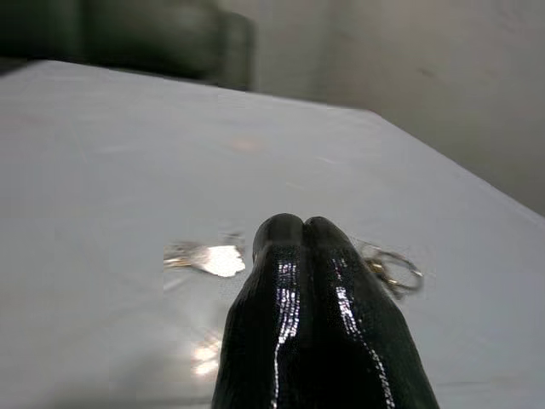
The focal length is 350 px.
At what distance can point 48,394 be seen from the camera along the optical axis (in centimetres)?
14.7

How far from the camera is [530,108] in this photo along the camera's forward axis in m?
0.807

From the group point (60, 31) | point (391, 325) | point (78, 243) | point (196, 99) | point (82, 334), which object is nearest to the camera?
point (391, 325)

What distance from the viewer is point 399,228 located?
348mm

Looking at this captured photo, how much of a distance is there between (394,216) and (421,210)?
5.1cm

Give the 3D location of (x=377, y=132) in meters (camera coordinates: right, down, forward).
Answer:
(0.232, -0.163, 0.793)

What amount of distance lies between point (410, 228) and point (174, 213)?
23.2 cm

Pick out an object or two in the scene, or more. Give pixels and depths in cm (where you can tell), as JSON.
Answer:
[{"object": "table", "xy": [103, 170]}, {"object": "shiny key blade", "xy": [209, 256], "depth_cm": 24.7}, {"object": "key ring", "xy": [393, 269]}]

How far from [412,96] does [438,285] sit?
766mm

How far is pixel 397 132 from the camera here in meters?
0.812

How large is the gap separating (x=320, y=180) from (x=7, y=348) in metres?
0.329

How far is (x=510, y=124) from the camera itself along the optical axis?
82.9cm

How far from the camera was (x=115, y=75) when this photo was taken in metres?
0.821

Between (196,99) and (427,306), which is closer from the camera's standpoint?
(427,306)

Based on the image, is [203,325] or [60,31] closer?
[203,325]

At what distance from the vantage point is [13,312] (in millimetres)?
177

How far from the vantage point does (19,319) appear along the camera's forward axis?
0.174m

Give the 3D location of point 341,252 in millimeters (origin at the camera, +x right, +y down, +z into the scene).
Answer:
(14, 10, 74)
